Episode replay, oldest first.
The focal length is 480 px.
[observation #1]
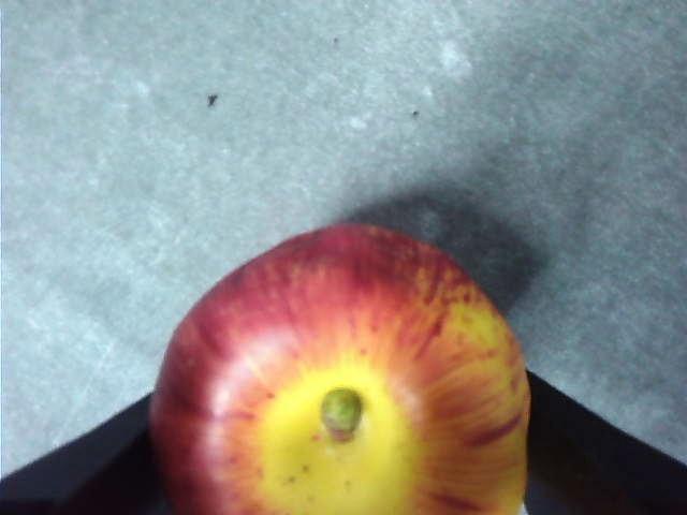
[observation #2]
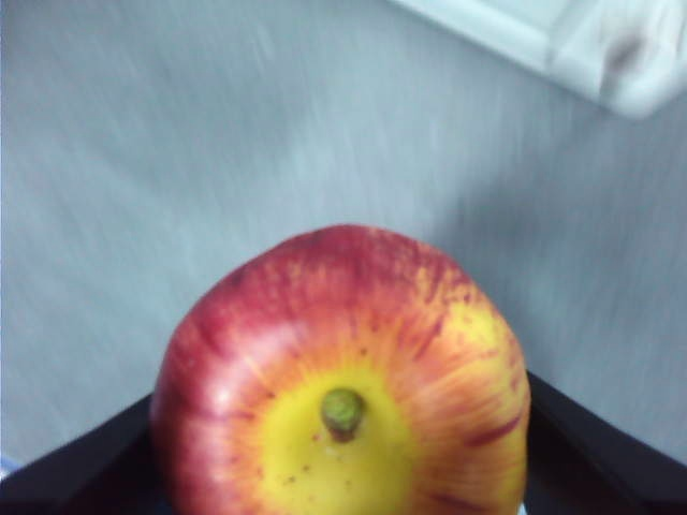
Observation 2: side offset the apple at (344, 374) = left by 0.2cm
